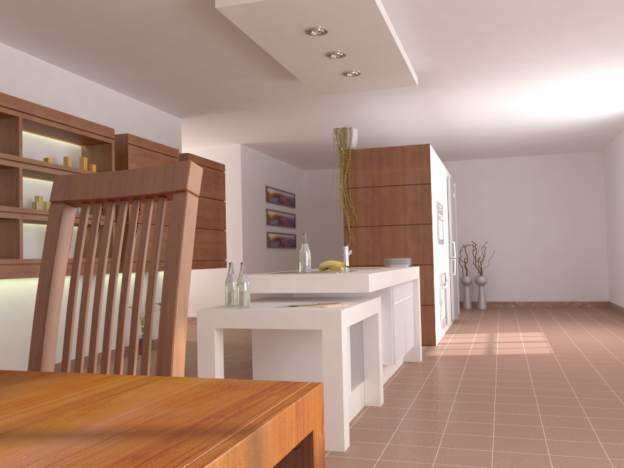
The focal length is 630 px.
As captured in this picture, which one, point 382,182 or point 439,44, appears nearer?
point 439,44

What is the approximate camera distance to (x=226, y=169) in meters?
8.80

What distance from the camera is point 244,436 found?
1.75ft

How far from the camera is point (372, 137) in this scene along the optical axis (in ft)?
28.1

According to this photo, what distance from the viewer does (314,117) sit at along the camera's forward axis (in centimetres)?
725

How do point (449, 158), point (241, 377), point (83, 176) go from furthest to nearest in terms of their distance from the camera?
1. point (449, 158)
2. point (241, 377)
3. point (83, 176)

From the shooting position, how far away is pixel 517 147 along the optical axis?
9.61 metres

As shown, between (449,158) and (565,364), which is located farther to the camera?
(449,158)

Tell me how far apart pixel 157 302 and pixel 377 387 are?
3382 mm

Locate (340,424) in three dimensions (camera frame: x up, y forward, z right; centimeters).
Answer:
(-88, 290, 13)

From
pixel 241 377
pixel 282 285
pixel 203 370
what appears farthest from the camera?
pixel 241 377

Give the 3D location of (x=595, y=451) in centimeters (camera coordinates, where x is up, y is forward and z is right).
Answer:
(-97, 283, 126)

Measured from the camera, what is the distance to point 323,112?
6.98 meters

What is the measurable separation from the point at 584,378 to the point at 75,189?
4.19 m

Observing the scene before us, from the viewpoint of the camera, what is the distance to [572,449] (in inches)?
113

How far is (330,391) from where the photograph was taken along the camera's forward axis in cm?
292

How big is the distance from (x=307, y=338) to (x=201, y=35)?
2379 mm

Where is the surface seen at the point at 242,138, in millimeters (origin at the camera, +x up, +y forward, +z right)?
(1267, 8370, -923)

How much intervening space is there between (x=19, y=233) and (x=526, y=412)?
334 cm

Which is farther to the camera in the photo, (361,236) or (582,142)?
(582,142)

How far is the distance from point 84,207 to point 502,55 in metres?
4.64

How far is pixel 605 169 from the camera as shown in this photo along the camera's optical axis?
32.8ft

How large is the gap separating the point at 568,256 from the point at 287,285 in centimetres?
803
